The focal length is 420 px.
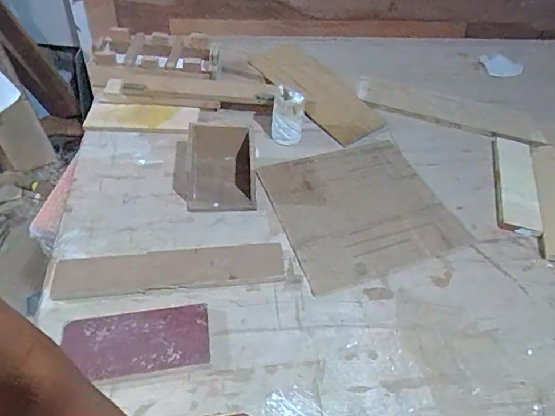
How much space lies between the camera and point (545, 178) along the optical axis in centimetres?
82.1

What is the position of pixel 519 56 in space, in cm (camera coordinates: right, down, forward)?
(66.1, -41.4, 111.6)

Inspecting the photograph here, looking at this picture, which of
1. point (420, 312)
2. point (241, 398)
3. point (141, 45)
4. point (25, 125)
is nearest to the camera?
point (241, 398)

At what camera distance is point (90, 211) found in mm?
744

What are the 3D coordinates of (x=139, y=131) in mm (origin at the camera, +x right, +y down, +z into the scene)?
(-287, -159, 883)

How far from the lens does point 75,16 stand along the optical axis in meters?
1.508

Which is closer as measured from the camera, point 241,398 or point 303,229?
point 241,398

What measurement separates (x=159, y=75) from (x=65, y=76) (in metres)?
1.032

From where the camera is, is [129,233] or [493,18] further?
[493,18]

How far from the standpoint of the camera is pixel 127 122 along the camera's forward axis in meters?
0.886

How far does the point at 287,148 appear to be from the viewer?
88.0 centimetres

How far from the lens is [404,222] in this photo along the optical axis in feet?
2.471

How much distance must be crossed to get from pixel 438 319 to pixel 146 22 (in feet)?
4.561

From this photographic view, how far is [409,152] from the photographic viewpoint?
0.880m

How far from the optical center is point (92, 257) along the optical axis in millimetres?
668

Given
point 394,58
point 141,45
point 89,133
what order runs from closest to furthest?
1. point 89,133
2. point 141,45
3. point 394,58

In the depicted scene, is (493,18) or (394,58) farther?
(493,18)

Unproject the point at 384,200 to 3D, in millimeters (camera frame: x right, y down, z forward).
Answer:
(202, -14, 784)

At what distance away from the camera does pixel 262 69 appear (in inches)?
40.45

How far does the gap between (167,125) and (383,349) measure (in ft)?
2.020

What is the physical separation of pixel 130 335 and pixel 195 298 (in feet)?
0.352

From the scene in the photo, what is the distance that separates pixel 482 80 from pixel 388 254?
0.668 metres

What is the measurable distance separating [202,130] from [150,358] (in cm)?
44.6
